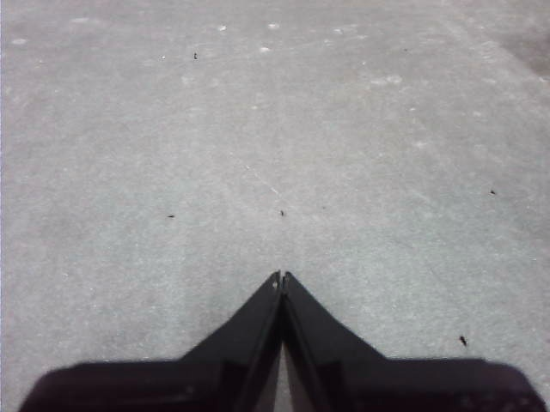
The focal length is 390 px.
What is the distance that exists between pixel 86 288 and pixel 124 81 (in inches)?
9.79

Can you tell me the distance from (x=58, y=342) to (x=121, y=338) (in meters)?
0.03

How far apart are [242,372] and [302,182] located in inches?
8.42

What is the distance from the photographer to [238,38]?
46.9cm

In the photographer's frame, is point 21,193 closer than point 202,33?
Yes

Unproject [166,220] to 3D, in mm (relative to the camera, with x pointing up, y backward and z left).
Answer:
(-9, -252, 74)

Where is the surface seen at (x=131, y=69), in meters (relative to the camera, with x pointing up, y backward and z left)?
(0.142, -0.407, 0.156)

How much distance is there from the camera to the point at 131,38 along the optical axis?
467 millimetres

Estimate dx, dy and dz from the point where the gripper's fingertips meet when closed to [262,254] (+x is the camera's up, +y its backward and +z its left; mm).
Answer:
(-2, -99, 11)

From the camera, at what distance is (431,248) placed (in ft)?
0.77

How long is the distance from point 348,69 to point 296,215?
223 millimetres

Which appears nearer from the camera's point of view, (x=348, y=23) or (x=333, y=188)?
(x=333, y=188)

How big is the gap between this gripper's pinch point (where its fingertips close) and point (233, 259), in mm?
100

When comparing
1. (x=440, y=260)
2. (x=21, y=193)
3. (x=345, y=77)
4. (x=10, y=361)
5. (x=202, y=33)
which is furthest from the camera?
(x=202, y=33)

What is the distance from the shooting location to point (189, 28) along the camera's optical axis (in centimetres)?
49.0

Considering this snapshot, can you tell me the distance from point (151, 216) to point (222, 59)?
0.24 m

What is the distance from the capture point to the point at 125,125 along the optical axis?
33.1 centimetres

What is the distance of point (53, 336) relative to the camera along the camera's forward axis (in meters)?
0.20

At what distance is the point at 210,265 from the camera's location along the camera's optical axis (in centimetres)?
22.6

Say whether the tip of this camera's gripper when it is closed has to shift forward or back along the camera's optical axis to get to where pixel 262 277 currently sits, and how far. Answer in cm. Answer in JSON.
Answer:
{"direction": "forward", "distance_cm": 8.7}

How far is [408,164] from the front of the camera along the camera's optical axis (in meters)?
0.29

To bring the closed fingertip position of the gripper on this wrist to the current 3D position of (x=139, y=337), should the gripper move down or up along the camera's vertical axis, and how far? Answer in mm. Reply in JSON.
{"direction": "down", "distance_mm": 38}

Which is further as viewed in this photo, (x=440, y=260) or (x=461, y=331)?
(x=440, y=260)

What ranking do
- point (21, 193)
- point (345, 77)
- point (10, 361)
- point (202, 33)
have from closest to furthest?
1. point (10, 361)
2. point (21, 193)
3. point (345, 77)
4. point (202, 33)

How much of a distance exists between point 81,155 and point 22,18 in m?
0.36

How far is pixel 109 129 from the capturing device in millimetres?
328

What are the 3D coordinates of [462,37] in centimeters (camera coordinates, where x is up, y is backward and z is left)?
(20.2, -46.6, -21.5)
